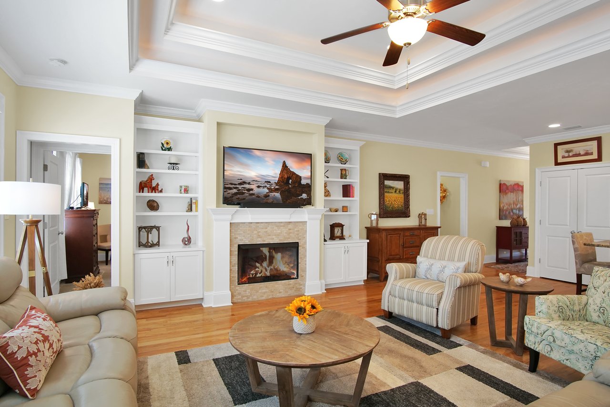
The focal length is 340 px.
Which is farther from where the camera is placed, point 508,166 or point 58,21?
point 508,166

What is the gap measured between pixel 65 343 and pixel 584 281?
7171 mm

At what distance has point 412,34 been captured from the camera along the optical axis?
6.93 ft

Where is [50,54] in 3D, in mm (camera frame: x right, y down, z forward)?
(-2273, -1330, 3062)

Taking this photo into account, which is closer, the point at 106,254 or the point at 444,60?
the point at 444,60

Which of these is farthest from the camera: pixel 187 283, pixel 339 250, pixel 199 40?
pixel 339 250

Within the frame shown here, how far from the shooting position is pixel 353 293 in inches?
202

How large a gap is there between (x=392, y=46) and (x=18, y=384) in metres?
2.96

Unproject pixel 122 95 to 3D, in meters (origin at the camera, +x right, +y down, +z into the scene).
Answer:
(-2.11, -1.24, 3.96)

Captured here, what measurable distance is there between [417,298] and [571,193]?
14.4 feet

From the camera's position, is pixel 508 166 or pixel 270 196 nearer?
pixel 270 196

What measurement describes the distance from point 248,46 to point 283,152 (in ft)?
5.32

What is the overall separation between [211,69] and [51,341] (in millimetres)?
3105

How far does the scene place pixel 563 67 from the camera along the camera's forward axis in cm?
319

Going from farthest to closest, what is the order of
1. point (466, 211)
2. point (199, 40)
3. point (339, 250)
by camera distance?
point (466, 211), point (339, 250), point (199, 40)

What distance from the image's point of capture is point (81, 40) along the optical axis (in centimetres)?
281

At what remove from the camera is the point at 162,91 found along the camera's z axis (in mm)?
4004

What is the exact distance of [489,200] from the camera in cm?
797

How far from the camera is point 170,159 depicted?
478cm

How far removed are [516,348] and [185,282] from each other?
3.66 meters

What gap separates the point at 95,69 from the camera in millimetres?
3398

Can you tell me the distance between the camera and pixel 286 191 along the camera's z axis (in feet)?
16.1

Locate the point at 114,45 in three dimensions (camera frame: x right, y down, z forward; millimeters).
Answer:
(-1611, -1335, 2898)
